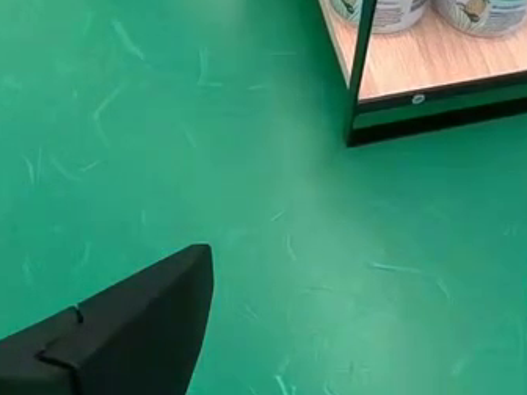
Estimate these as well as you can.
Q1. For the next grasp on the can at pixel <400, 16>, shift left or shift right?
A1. Pretty sure it's right.

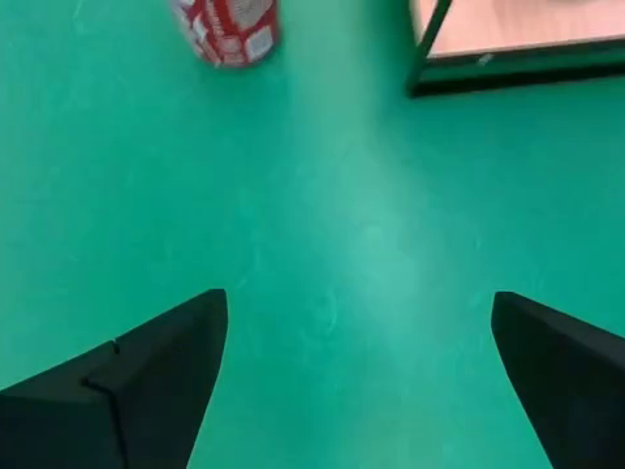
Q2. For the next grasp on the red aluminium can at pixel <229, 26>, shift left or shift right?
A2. Pretty sure it's left.

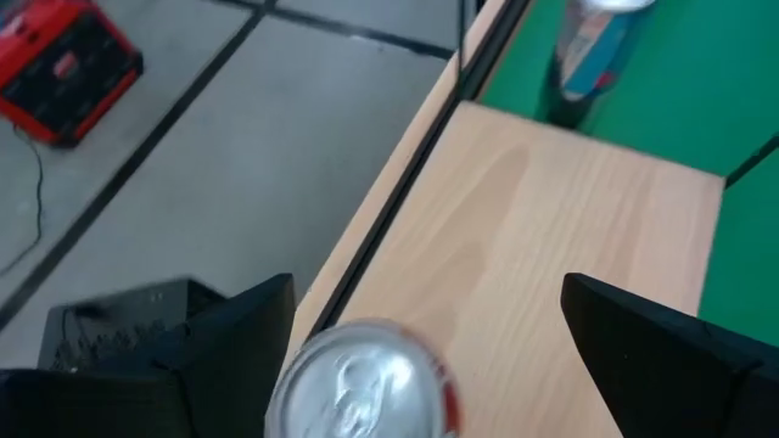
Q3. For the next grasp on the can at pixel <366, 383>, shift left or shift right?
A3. Pretty sure it's left.

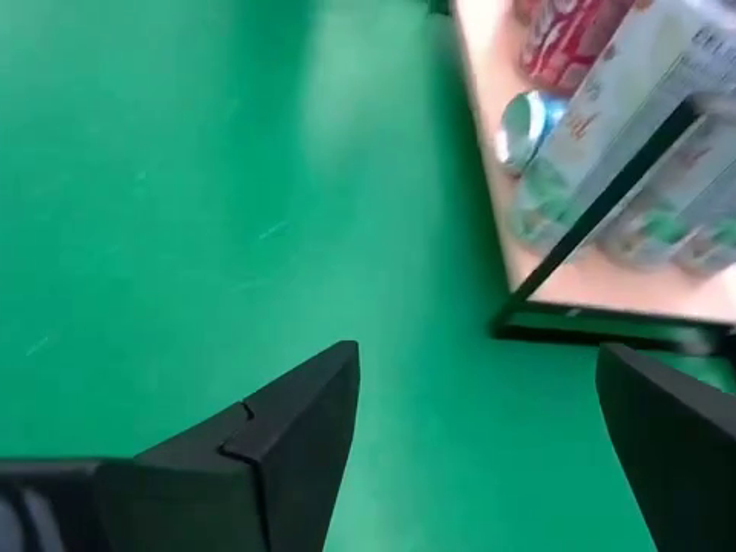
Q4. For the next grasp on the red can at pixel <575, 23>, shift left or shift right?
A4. Pretty sure it's right.

